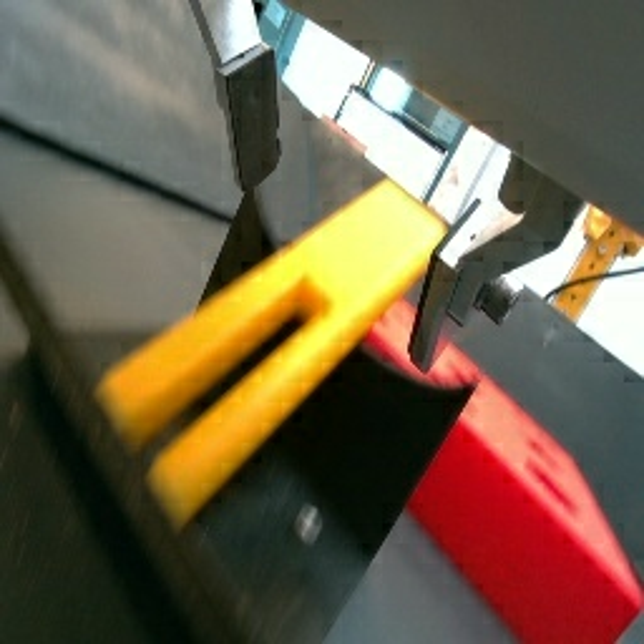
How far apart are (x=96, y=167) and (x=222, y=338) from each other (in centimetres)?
24.4

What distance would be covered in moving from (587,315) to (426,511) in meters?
0.520

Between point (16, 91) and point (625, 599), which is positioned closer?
point (625, 599)

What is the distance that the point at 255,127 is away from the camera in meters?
0.152

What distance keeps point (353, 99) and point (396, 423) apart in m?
2.607

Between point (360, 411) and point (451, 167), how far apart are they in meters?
0.548

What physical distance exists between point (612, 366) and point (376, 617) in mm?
485

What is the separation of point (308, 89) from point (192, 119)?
411.5cm

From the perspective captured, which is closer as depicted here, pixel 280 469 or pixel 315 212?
pixel 280 469

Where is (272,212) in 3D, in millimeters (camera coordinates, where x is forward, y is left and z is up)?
(518, 55, 108)

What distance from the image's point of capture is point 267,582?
0.386 ft

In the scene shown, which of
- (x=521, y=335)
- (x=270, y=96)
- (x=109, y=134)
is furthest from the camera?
(x=521, y=335)

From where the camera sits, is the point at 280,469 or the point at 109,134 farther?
the point at 109,134

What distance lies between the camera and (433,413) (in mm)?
144

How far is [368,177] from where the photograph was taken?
627mm

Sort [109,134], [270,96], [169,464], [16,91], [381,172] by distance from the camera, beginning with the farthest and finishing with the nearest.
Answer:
[381,172] > [109,134] > [16,91] > [270,96] > [169,464]

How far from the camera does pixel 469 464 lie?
204 millimetres

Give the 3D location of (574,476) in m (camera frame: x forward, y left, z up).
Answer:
(0.303, -0.203, -0.091)

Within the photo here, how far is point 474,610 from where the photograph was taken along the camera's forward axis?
7.42 inches

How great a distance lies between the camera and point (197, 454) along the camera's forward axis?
0.350 feet

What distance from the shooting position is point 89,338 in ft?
0.485

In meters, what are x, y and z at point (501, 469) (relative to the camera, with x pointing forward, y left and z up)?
(0.198, -0.095, -0.056)

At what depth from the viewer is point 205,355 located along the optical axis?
12.4cm
